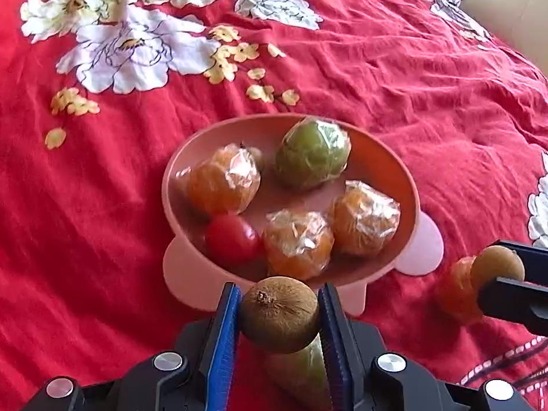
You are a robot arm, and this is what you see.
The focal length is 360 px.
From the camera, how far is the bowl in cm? 16.6cm.
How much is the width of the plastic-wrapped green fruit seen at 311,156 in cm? 4.4cm.
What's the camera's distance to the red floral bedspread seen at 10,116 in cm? 21.5cm.
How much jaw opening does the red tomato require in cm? 2.8cm.
